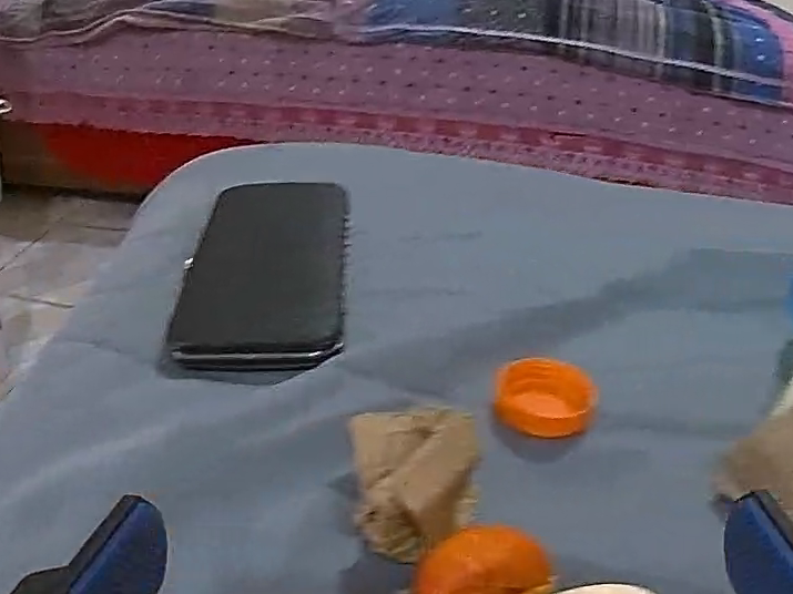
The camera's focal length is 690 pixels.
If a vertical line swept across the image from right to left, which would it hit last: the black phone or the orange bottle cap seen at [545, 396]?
The black phone

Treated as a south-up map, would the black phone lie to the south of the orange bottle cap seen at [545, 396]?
Yes

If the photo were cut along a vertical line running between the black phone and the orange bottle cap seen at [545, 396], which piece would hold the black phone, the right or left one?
Left

